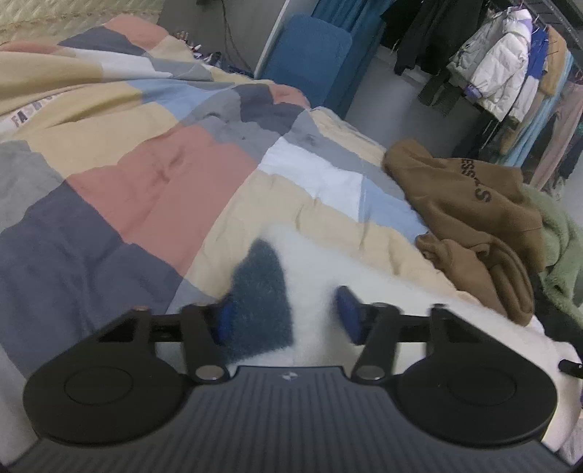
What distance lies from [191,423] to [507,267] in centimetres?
56.2

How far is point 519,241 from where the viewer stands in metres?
0.431

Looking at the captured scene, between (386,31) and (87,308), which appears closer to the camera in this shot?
(87,308)

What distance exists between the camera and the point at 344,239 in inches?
14.33

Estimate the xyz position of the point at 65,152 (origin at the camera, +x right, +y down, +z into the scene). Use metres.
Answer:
(-0.292, -0.104, 0.253)

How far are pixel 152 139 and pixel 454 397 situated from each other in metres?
0.437

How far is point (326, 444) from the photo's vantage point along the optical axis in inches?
1.56

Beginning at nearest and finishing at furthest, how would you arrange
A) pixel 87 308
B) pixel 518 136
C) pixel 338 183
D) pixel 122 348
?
pixel 122 348
pixel 87 308
pixel 338 183
pixel 518 136

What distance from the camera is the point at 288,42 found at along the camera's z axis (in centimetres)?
129.8

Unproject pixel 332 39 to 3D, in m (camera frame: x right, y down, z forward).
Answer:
(0.222, -1.083, 1.255)

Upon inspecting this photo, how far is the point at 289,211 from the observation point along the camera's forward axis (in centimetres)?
36.8

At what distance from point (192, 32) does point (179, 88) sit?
1.263 m

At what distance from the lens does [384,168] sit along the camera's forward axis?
0.687m

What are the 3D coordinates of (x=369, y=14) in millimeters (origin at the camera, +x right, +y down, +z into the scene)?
(658, -1861, 1730)

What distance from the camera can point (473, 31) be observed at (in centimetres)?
90.0

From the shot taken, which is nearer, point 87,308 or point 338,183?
point 87,308

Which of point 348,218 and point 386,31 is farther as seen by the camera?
point 386,31

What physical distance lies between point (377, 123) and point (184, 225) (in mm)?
2558

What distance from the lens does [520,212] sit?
1.438ft

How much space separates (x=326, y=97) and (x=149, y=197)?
1427 millimetres

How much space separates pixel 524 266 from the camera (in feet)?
1.416

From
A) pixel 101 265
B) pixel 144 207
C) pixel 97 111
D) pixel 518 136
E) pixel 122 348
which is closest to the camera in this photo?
pixel 122 348

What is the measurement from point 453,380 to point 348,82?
2.594 m
